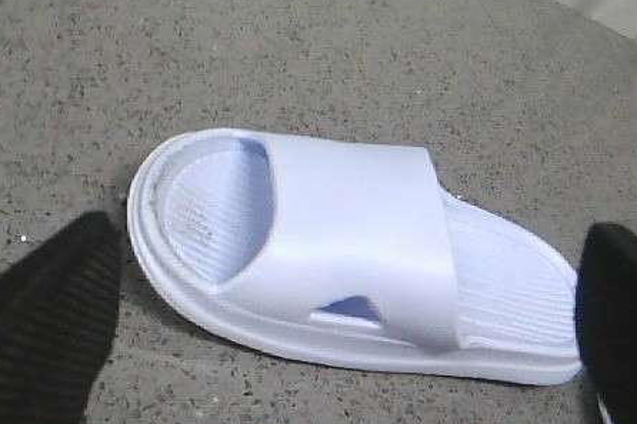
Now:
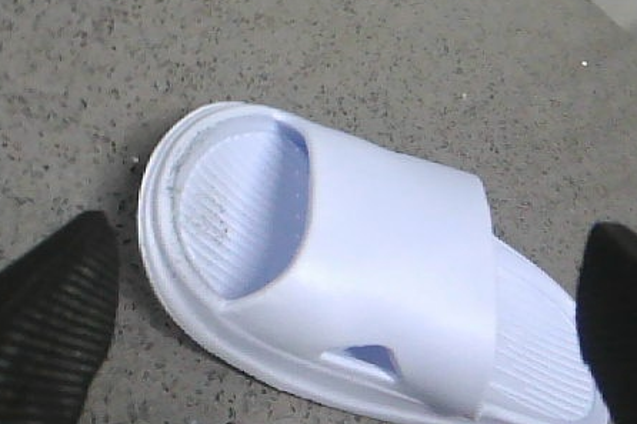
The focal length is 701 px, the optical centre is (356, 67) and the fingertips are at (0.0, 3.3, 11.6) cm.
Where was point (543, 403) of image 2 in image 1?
[530, 332]
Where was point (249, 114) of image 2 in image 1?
[212, 137]
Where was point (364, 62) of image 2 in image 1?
[318, 80]
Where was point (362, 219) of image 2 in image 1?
[322, 197]
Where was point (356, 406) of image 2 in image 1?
[358, 360]
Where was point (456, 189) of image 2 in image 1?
[403, 160]
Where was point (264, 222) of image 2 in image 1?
[243, 224]
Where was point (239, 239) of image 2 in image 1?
[223, 239]
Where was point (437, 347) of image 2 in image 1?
[407, 287]
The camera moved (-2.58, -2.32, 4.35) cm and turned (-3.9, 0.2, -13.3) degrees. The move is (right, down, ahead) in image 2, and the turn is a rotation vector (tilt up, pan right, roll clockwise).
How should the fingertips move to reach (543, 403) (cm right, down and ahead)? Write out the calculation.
Match in image 1: (530, 332)
Lens distortion: small
Without the rotation = (530, 332) rotated by (3.9, -0.2, 13.3) degrees = (465, 310)
Shift in y = 310 - 403 = -93 px
Pixels from centre = 310 - 67 = 243 px
Depth = (focal length * move down - pixels from centre * move ahead) / shift = (701 * (-2.32) - 243 * 4.35) / (-93) = (-1626.32 - 1057.05) / (-93) = -2683.37 / (-93) = 28.9 cm
Right of the camera ~ 7.6 cm
Down from the camera ~ 13.7 cm
Offset = (right, down, depth) - fingertips = (7.6, 13.7, 28.9) - (0.0, 3.3, 11.6) = (7.6, 10.4, 17.3) cm
If I closed now, would that point be between the fingertips? no
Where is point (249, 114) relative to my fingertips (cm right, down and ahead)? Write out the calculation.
Match in image 1: (212, 137)
Lens distortion: small
Without the rotation = (212, 137) rotated by (3.9, -0.2, 13.3) degrees = (203, 54)
Shift in y = 54 - 114 = -60 px
Pixels from centre = 54 - 67 = -13 px
Depth = (focal length * move down - pixels from centre * move ahead) / shift = (701 * (-2.32) - (-13) * 4.35) / (-60) = (-1626.32 - (-56.55)) / (-60) = -1569.77 / (-60) = 26.2 cm
Right of the camera = (x - centre x) * depth / focal length = (249 - 356) * 26.2 / 701 = -4.0 cm
Down from the camera = (y - centre y) * depth / focal length = (114 - 67) * 26.2 / 701 = 1.8 cm
Offset = (right, down, depth) - fingertips = (-4.0, 1.8, 26.2) - (0.0, 3.3, 11.6) = (-4.0, -1.5, 14.6) cm
If I closed now, would that point be between the fingertips? no
